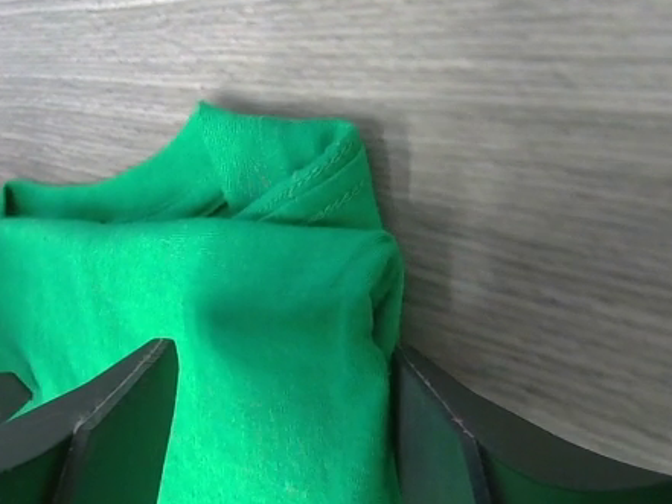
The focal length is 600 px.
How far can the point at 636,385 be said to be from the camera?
0.12m

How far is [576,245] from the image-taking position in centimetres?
12.4

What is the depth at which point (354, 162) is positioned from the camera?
14.0cm

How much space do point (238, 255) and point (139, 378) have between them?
0.05 m

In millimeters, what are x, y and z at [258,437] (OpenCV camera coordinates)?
(-20, 48, 150)

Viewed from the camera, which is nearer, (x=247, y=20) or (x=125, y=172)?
(x=247, y=20)

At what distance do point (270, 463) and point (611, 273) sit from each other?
9.1 centimetres

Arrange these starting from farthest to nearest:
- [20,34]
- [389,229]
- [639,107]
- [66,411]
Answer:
[20,34], [389,229], [639,107], [66,411]

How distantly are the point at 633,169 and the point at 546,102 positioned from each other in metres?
0.02

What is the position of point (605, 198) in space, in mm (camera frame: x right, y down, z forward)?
(52, -10, 119)

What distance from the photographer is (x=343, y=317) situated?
0.13 meters

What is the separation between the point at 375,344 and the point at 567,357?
0.133 feet

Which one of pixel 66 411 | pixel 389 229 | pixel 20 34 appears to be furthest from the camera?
pixel 20 34

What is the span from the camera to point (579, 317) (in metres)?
0.13

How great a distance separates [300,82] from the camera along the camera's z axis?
155 mm

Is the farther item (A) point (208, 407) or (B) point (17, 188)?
(B) point (17, 188)

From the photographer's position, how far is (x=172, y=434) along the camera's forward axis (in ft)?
0.57

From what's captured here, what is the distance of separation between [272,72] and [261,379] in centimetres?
8.1

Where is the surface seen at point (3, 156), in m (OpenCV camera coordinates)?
(-0.147, -0.043, 0.254)

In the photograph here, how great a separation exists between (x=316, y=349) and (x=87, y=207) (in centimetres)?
12.0

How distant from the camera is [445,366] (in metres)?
0.15

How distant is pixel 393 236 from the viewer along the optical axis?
0.15 meters

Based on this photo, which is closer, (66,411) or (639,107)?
(66,411)
